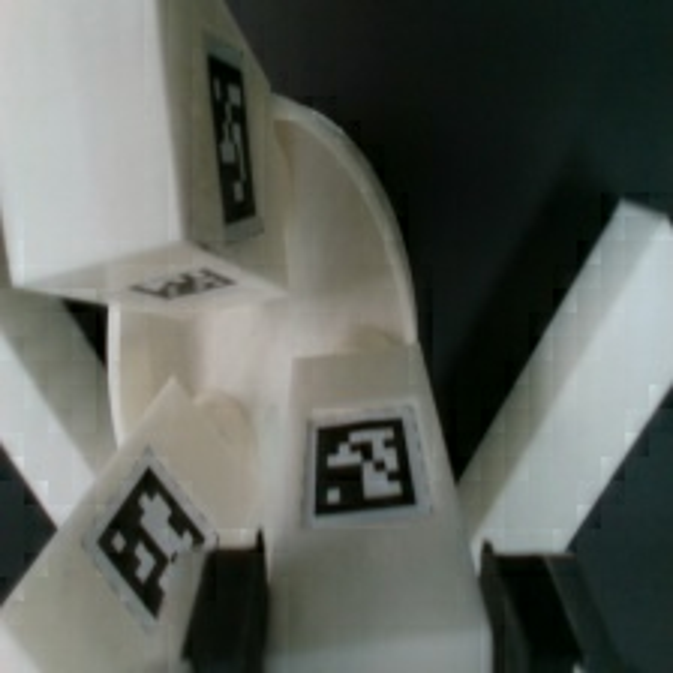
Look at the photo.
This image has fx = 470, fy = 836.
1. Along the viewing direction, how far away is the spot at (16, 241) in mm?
88 mm
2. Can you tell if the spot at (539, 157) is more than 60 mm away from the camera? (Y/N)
Y
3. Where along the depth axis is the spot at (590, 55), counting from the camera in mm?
148 mm
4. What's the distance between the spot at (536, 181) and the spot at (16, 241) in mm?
142 mm
